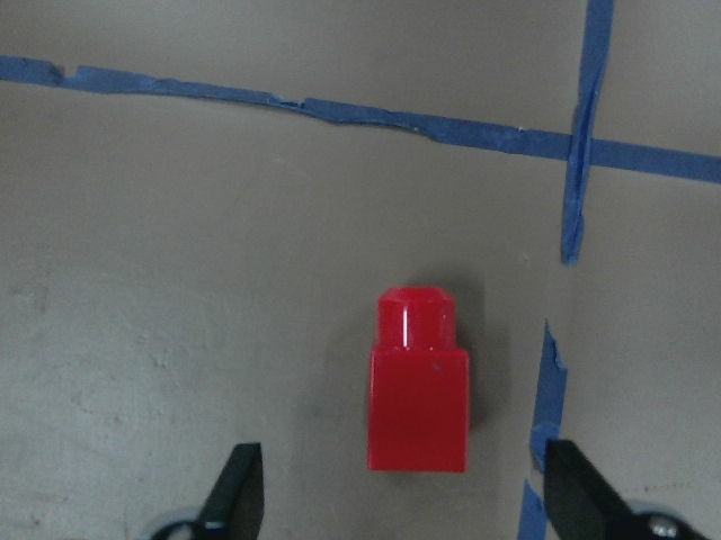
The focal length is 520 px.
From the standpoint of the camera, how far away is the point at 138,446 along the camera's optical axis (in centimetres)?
19.6

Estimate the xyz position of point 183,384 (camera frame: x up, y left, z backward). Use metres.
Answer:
(-0.043, 0.068, -0.197)

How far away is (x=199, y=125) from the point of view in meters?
0.201

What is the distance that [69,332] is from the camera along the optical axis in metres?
0.199

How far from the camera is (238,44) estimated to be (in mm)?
200

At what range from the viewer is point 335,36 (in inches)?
7.85

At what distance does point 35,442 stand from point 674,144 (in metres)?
0.264

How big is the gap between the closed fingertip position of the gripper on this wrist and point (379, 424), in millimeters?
12

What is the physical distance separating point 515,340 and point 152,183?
149mm

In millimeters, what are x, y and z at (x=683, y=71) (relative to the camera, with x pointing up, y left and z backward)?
(74, -119, -193)

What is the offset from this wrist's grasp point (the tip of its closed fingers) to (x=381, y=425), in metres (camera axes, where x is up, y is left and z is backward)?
(0.009, 0.006, -0.002)

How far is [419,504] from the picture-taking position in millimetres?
193

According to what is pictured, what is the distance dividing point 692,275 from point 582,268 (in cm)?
4.0

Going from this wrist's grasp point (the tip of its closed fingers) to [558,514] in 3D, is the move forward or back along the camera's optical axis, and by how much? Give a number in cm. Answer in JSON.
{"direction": "back", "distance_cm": 2.2}

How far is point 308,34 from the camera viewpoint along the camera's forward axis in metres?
0.200

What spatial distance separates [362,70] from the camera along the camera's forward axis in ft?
0.650

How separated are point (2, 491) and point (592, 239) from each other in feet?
0.793

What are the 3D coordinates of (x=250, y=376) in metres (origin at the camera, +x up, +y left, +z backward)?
(-0.040, 0.042, -0.196)

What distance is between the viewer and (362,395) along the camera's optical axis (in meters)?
0.195

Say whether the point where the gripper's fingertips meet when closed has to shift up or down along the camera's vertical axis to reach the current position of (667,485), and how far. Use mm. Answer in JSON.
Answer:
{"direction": "down", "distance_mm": 21}

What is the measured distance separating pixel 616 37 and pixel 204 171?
163 mm
